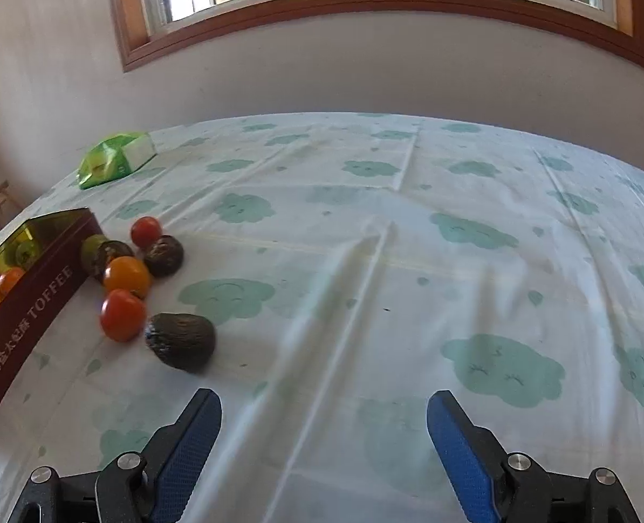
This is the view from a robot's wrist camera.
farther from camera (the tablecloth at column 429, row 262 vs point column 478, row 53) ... point column 478, row 53
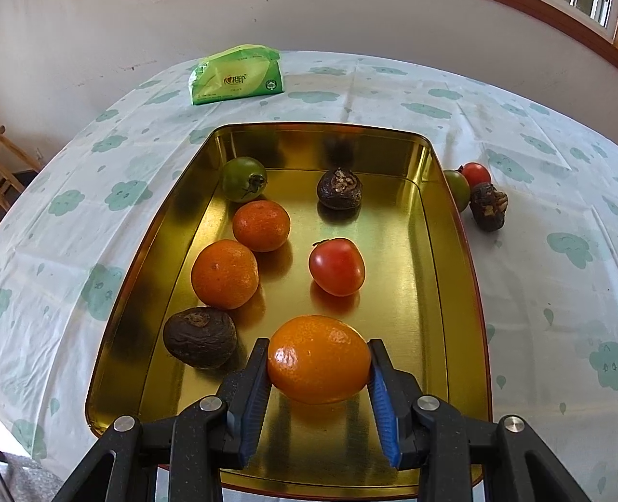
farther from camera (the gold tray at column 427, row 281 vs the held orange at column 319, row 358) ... gold tray
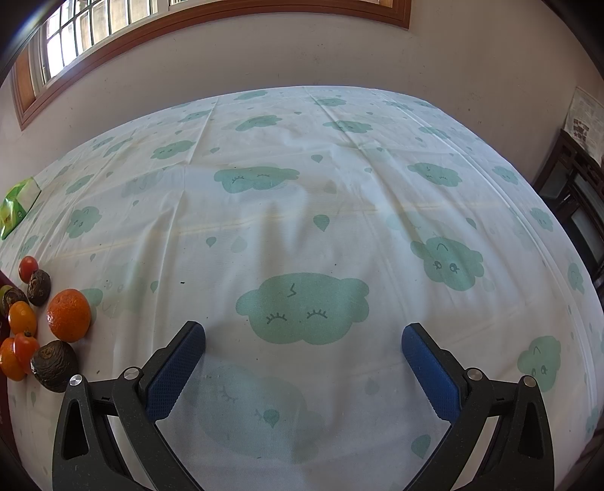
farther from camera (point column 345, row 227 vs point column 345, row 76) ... point column 345, row 76
